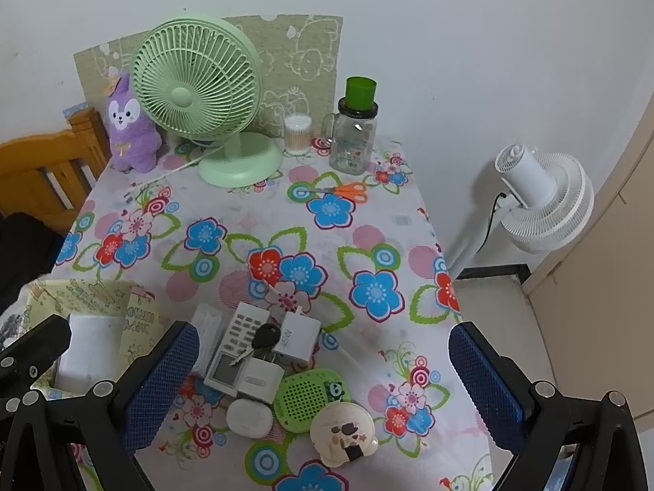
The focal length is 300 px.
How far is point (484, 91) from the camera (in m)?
0.590
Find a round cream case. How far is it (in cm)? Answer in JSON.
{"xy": [342, 434], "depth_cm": 29.1}
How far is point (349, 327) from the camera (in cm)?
39.2
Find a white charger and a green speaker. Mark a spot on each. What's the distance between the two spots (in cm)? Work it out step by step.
White charger: pixel (298, 333), depth ≈ 35.8 cm
Green speaker: pixel (308, 398), depth ≈ 32.8 cm
Difference in the image plane ≈ 7.7 cm
Depth difference = 35.8 - 32.8 = 3.0 cm
Distance = √(difference in the image plane² + depth difference²) = √(7.7² + 3.0²) = 8.3 cm
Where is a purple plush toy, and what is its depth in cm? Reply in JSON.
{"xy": [129, 129], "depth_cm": 49.6}
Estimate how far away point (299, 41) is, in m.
0.500
